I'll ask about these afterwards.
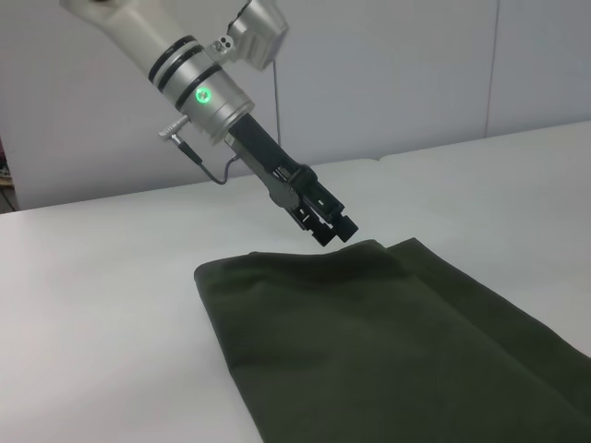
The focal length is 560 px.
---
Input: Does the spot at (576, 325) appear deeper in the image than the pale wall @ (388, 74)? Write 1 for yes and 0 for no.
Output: 0
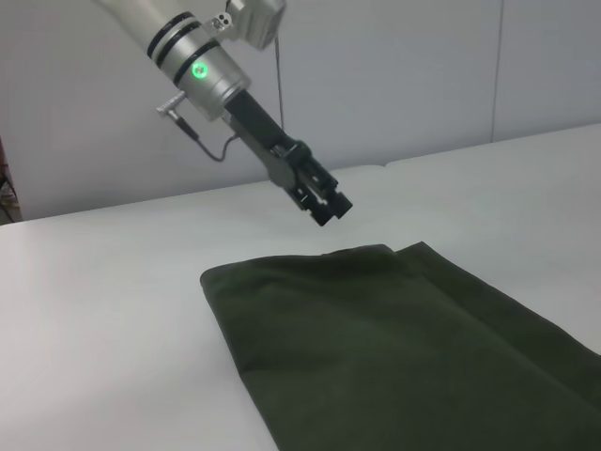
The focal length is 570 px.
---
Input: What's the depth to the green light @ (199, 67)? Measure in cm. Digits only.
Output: 49.1
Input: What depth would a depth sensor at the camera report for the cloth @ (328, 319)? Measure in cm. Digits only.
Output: 50.3
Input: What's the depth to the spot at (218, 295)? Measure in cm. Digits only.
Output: 54.1
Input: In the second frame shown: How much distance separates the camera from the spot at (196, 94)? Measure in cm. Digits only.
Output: 50.2
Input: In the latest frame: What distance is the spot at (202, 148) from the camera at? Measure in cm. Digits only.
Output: 82.3
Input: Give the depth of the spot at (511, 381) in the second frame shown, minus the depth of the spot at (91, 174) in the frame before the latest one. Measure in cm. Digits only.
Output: -40.5
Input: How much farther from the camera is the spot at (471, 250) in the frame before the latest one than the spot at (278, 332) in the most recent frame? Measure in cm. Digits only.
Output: 12.6
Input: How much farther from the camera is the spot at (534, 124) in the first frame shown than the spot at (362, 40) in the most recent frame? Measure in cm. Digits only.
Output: 15.6
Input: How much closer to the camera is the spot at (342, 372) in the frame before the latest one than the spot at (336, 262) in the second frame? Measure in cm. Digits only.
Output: 16.2
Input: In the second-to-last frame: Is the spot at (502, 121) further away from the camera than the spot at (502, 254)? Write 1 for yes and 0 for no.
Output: 1
